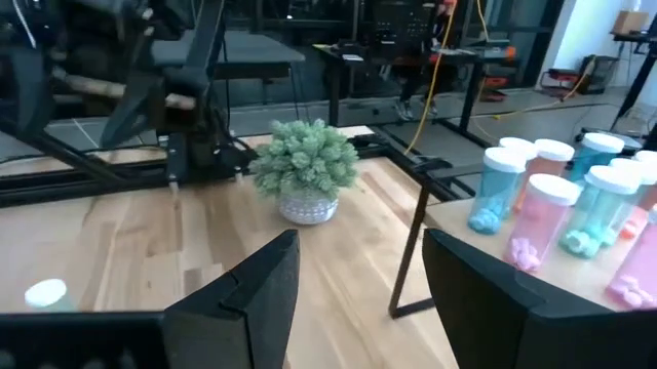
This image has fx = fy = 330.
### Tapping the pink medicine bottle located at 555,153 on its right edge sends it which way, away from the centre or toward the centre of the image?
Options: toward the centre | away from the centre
toward the centre

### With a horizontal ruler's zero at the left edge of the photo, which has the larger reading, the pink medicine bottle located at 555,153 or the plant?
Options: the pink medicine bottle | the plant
the pink medicine bottle

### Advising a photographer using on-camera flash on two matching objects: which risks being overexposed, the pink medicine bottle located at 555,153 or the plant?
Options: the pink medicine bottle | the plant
the pink medicine bottle

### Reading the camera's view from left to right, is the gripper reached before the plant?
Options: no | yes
no

